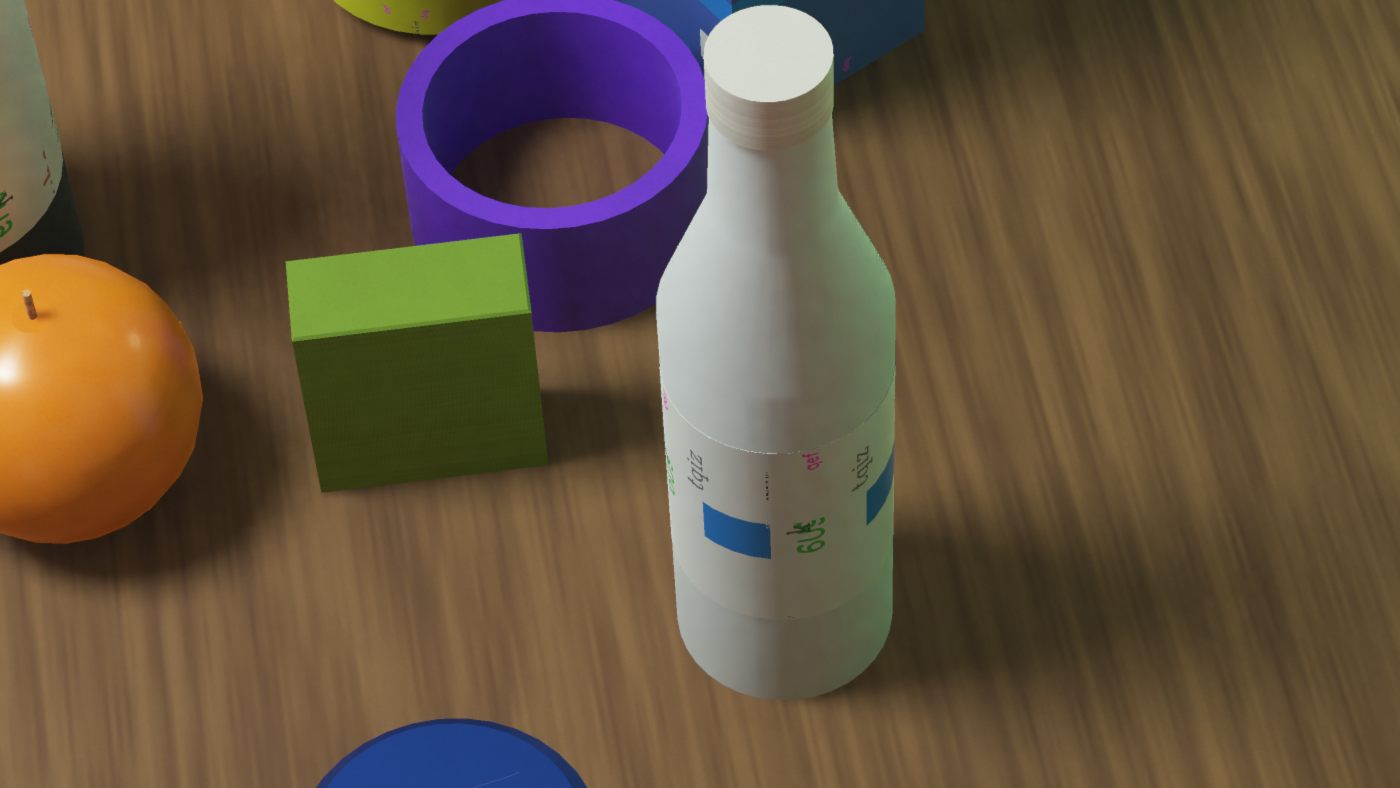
**Estimate how far from the lens the box at (417, 362) is.**
About 1060 mm.

**How far into the scene is the bottle at (778, 382), counting from the camera?**
That's 943 mm.

**What distance separates the bottle at (778, 382) from the box at (417, 362)?**
Close to 152 mm.

**Less than 800 mm between the lens and point (19, 483)?**
No.

